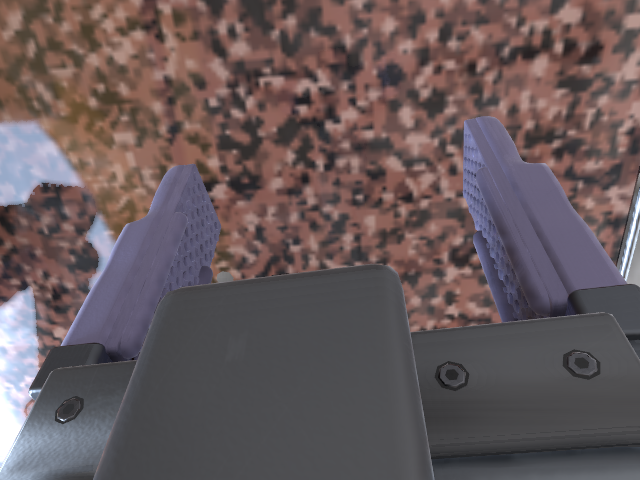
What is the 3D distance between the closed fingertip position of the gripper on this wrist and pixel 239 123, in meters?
0.146

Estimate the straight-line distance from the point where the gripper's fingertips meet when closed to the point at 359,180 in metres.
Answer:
0.142

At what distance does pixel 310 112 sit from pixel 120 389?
0.228 metres

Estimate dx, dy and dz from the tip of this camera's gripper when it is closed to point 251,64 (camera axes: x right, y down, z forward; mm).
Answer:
(-44, -81, 111)

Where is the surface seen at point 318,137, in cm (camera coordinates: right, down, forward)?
(-0.1, -6.3, 28.5)

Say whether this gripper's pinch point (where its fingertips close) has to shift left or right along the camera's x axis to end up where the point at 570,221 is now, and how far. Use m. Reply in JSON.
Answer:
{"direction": "right", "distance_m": 0.050}

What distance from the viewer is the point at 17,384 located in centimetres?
38.6

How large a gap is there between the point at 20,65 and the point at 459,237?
0.960ft

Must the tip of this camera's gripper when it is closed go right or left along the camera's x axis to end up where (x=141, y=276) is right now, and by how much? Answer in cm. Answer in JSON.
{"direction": "left", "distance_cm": 4.8}

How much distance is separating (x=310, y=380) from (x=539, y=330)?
4.2 centimetres

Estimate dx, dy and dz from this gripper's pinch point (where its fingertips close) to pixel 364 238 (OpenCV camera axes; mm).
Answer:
(26, 20, 158)

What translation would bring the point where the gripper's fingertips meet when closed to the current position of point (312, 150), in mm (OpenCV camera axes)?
(-9, -35, 132)

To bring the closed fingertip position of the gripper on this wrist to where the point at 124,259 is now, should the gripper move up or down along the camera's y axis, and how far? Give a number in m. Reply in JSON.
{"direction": "down", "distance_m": 0.026}

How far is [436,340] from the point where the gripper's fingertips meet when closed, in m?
0.094

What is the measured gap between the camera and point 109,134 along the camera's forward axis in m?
0.290

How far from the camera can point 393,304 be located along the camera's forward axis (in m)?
0.051

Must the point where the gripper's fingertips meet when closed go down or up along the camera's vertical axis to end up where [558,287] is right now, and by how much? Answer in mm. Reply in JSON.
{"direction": "down", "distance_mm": 30}

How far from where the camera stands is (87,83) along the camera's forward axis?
0.908 feet

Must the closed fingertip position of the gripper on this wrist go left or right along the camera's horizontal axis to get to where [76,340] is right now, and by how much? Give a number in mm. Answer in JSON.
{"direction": "left", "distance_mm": 57}

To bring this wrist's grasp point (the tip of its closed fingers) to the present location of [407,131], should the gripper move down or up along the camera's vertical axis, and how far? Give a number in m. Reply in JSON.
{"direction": "up", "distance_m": 0.045}
